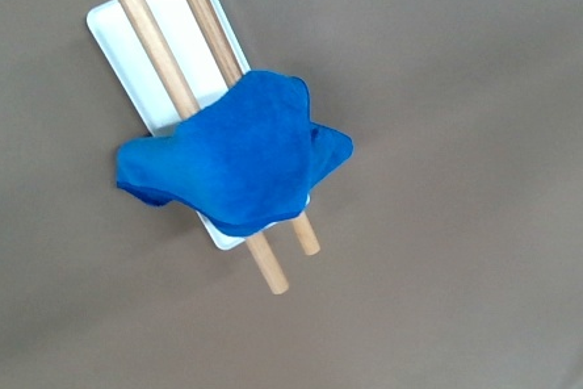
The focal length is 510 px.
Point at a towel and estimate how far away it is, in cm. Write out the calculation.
Position in the image: (244, 162)
Endpoints: (203, 109), (269, 222)
Size in pixels = sqrt((269 - 203)**2 + (222 - 109)**2) = 131 px
Real size ~ 9.1 cm
Distance = focal length * real size / size in pixels = 510 * 9.1 / 131 = 35.4 cm
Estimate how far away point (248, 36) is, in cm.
45.9
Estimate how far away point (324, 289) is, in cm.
57.1
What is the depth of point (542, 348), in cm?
72.3
